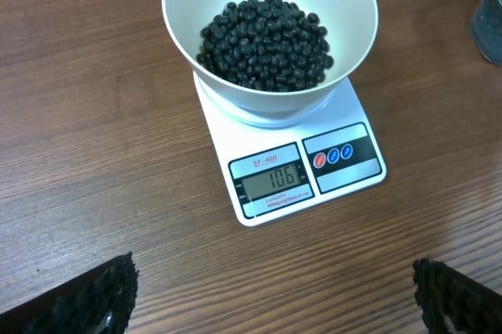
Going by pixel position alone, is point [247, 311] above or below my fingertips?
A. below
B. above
A
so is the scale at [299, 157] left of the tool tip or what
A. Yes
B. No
B
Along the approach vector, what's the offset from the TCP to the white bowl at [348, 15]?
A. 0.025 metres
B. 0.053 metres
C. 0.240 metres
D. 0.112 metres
C
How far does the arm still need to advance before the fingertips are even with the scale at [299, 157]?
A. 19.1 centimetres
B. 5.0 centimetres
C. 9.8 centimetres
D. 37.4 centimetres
A
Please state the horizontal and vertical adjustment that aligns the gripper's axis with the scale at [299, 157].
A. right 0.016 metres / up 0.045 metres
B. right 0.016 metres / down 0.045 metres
B
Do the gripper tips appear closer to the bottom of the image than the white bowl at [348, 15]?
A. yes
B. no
A
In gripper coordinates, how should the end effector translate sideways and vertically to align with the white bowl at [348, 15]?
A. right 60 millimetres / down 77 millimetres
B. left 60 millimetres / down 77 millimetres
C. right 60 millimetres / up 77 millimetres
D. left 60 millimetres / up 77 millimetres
C
